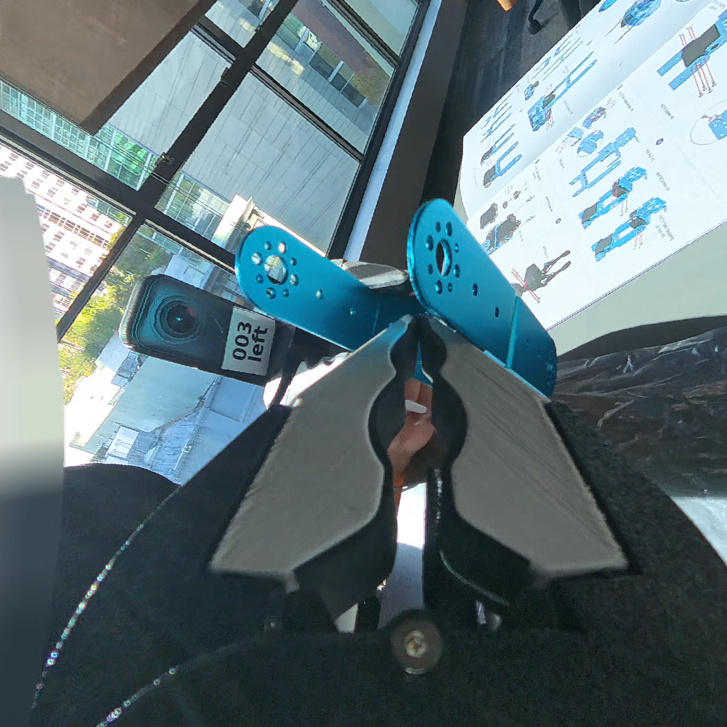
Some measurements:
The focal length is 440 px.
true distance the open instruction booklet at 692,111 to the bracket at 471,287 = 0.30m
point-to-point distance pixel 335,68–pixel 133,23 = 1.50m
pixel 335,68 camera depth = 3.05m
